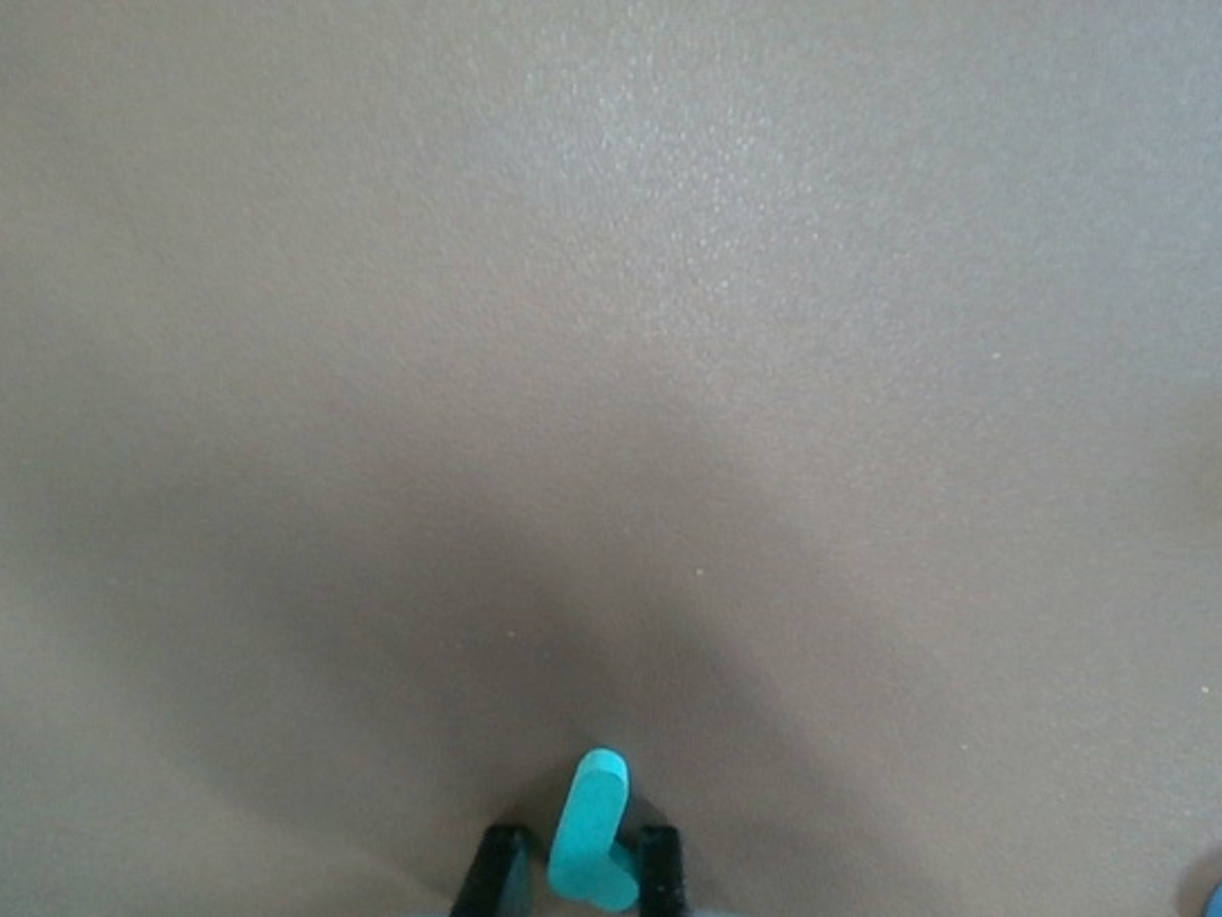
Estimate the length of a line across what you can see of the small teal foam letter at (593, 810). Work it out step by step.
True size ≈ 2.5 cm
Endpoints: (593, 751), (593, 904)
Apparent size = 904 - 751 = 153 px
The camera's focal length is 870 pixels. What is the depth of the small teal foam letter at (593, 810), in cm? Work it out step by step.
Depth = focal length × true size / apparent size = 870 × 2.5 / 153 = 14.2 cm
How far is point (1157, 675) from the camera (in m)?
0.154
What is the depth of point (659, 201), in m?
0.135
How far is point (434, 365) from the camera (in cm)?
13.9
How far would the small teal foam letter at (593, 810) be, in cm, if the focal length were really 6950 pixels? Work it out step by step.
Depth = focal length × true size / apparent size = 6950 × 2.5 / 153 = 113.6 cm
